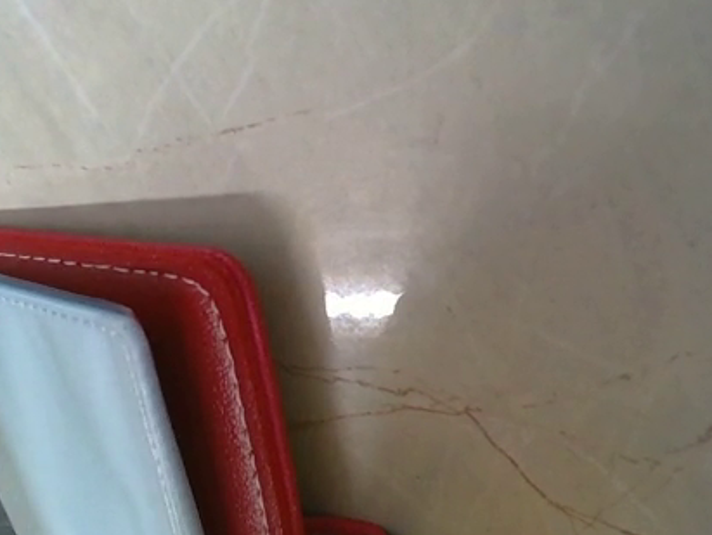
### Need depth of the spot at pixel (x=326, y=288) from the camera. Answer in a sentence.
The spot at pixel (x=326, y=288) sits about 2.9 inches away.

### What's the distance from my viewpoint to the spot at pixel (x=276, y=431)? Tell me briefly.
Roughly 3.2 inches.

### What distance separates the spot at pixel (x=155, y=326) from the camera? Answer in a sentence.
I'd estimate 3.2 inches.

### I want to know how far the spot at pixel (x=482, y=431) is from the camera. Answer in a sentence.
I'd estimate 2.9 inches.

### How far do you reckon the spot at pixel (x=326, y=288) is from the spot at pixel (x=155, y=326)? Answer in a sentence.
It comes to 0.9 inches.

